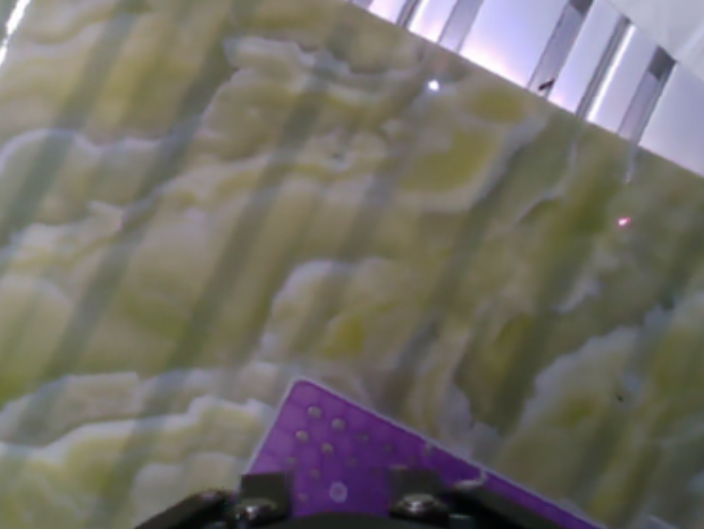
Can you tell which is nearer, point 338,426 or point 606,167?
point 338,426

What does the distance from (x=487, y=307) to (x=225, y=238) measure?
10.5cm

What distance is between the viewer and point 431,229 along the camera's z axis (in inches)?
13.05

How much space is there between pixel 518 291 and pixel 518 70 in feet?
0.288

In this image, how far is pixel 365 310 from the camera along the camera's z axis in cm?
32.9

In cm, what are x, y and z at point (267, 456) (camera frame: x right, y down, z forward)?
(-2.8, 6.3, 28.1)

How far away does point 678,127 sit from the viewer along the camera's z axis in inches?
13.33

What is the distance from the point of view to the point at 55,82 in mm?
330

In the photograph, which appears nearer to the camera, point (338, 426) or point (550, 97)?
point (338, 426)

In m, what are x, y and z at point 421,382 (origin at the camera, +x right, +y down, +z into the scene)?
(0.027, 0.045, 0.328)

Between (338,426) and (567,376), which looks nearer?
(338,426)

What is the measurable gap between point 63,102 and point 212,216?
0.072 meters

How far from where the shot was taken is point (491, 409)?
0.329 m

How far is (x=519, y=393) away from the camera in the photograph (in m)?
0.330

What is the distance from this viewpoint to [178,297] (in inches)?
12.85

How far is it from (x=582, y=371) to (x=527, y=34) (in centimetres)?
13.4

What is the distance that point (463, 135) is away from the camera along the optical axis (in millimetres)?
334

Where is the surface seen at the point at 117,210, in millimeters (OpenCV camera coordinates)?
(-90, -21, 327)

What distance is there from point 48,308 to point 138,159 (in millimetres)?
66

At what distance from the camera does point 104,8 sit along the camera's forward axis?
33.2 centimetres

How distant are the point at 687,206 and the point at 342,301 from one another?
141mm
